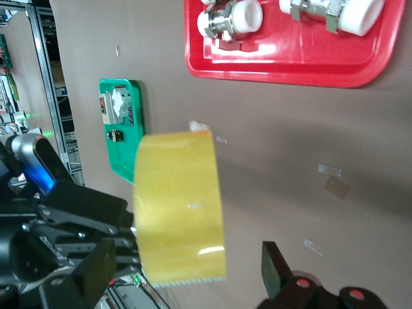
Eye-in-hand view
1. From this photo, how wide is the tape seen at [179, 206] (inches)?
Maybe 2.2 in.
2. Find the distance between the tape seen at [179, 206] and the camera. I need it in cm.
The depth is 15.5 cm.
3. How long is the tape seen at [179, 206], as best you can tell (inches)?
Somewhere around 4.2 in.
